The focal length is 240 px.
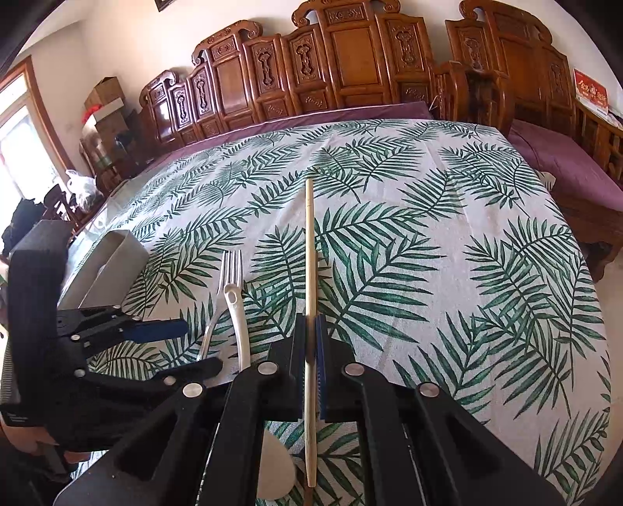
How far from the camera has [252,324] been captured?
188mm

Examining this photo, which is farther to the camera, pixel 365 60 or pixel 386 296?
pixel 365 60

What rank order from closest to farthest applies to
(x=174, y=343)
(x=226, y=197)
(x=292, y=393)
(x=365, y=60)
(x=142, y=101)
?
(x=292, y=393), (x=174, y=343), (x=226, y=197), (x=365, y=60), (x=142, y=101)

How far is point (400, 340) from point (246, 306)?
129 millimetres

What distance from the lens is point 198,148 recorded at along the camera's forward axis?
1146mm

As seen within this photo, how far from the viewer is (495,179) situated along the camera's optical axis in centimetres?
23.1

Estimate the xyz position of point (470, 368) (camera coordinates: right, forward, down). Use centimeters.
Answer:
(10.6, 12.0, 7.0)

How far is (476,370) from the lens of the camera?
0.118m

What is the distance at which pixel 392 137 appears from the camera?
357 millimetres

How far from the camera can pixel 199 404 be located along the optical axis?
2.34 inches

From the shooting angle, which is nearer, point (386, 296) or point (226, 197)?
point (386, 296)

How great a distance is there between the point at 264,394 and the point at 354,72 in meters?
1.195

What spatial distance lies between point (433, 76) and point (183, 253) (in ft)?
3.535

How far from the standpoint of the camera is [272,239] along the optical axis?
0.251 meters

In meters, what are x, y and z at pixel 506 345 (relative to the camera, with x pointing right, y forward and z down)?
(0.138, 0.119, 0.058)

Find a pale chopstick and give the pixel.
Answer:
[310, 272]

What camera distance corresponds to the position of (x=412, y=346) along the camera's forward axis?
14.4cm

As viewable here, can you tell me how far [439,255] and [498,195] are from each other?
138 mm
